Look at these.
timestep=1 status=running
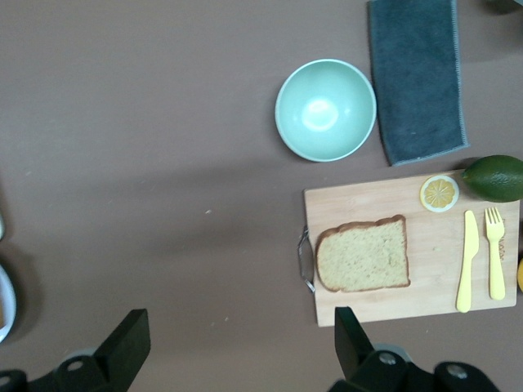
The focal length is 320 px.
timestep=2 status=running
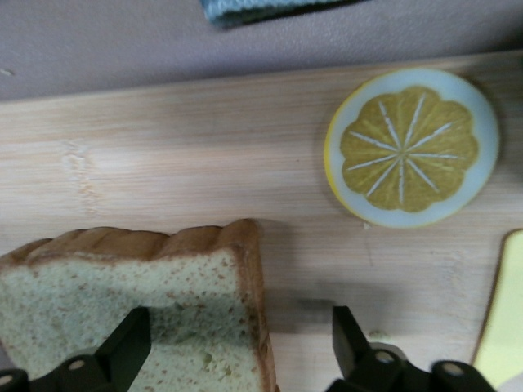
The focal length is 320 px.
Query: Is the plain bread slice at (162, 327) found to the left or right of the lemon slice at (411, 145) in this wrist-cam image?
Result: left
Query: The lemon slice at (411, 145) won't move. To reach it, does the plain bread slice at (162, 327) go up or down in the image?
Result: up
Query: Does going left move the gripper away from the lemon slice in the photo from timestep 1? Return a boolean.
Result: true
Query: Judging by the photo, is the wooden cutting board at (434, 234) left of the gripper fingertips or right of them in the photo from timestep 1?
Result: right
